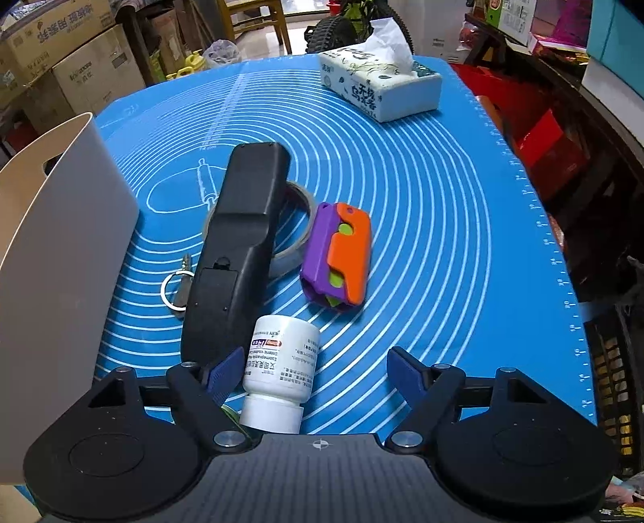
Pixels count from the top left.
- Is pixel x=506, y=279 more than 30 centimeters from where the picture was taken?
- no
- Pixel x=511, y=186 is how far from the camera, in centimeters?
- 23.5 centimeters
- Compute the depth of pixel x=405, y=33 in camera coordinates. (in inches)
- 35.9 inches
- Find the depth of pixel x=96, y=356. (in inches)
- 7.1 inches
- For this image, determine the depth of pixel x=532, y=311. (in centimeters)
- 17.9 centimeters
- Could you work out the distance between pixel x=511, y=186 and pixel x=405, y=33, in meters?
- 1.193 meters
